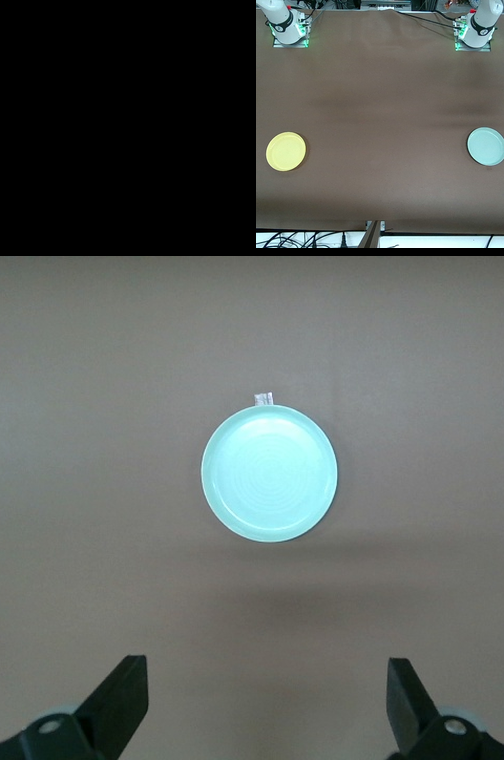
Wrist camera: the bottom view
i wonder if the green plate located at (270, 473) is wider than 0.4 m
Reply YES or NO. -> NO
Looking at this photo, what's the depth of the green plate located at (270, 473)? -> 0.563 m
